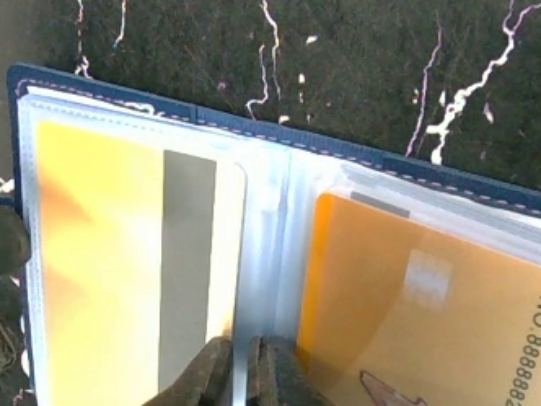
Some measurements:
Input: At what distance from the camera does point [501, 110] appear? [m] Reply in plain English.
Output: Relative to the camera, point [501, 110] sits at a depth of 0.112 m.
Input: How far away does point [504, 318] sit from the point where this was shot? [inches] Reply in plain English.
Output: Measured from the camera, point [504, 318] is 4.4 in away.
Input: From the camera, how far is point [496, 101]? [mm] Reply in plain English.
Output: The z-distance from the camera to point [496, 101] is 112 mm.
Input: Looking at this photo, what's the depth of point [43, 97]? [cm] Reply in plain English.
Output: Seen from the camera, point [43, 97] lies at a depth of 15.8 cm.
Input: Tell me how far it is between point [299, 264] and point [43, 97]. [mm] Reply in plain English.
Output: Going straight from point [299, 264] to point [43, 97] covers 76 mm.
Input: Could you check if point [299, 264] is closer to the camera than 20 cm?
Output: yep
